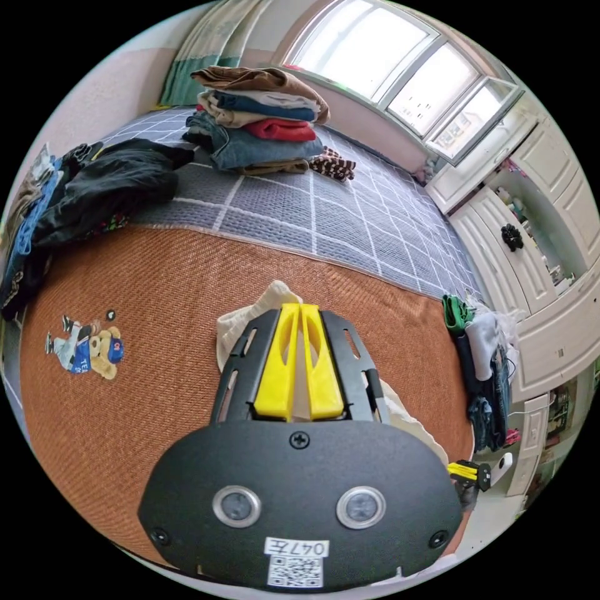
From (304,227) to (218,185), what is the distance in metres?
0.282

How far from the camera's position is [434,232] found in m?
1.104

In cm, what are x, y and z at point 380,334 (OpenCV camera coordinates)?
(20.8, 7.6, 43.2)

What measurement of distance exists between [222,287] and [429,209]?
2.020 meters

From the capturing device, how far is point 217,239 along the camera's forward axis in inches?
13.40

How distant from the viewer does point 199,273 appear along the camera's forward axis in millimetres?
298

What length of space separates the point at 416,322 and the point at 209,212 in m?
0.696

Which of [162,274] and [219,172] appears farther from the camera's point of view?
[219,172]

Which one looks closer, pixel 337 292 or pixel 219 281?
pixel 219 281

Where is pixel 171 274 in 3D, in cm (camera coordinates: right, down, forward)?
(-24.3, -5.9, 27.3)

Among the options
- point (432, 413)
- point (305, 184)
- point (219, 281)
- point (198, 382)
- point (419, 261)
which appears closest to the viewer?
point (198, 382)

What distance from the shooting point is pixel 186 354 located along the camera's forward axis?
24.0 cm

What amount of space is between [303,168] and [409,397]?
2.948 feet

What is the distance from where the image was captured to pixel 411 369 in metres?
0.431

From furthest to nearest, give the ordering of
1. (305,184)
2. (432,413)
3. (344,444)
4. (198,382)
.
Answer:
(305,184)
(432,413)
(198,382)
(344,444)

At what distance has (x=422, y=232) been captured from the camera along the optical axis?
37.17 inches

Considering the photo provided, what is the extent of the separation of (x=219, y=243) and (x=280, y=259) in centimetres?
14.2

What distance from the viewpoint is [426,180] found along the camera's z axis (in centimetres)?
158.6

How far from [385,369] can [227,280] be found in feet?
1.361

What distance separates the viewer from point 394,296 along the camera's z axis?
523 mm

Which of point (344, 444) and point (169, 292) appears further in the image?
point (169, 292)

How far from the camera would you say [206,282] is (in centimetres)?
29.9

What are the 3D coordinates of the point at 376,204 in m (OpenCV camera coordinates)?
(0.404, -0.548, 0.811)
